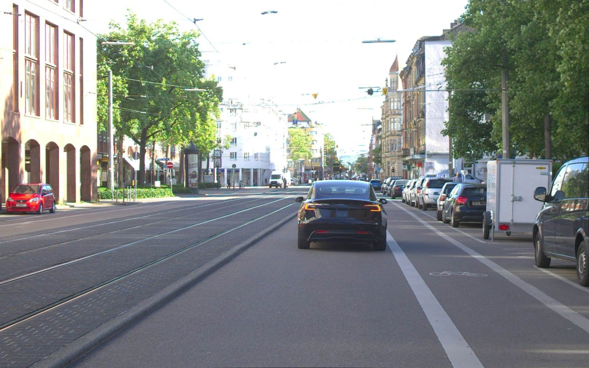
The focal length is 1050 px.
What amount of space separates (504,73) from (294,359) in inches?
1676

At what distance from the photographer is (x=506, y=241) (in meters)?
27.8

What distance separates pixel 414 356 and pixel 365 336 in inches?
44.4

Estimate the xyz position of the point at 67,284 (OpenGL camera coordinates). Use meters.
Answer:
(-3.14, -1.44, -14.63)

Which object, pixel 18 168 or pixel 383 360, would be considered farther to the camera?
pixel 18 168

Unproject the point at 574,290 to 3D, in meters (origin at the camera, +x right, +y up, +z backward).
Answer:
(4.03, -1.57, -15.01)

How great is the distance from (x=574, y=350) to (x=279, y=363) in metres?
2.80

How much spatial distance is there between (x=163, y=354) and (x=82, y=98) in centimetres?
5747

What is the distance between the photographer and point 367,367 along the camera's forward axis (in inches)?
339

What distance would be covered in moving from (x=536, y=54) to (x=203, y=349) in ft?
114

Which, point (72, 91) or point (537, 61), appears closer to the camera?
point (537, 61)

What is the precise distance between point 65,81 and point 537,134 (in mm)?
27336

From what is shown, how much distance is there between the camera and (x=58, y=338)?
9482mm

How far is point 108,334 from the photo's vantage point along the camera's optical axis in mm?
9685

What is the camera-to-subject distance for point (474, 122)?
65.4m

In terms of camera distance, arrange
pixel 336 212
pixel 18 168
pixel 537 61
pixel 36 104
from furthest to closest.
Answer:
pixel 18 168 > pixel 36 104 > pixel 537 61 > pixel 336 212

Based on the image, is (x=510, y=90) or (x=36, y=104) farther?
(x=36, y=104)

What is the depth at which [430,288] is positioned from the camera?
49.2 ft

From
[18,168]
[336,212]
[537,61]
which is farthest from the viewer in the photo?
[18,168]

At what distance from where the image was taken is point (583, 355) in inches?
366

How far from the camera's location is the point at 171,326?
422 inches

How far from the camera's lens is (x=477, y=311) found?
12.4 m

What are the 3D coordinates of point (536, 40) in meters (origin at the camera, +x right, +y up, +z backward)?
(9.67, 5.49, -41.62)
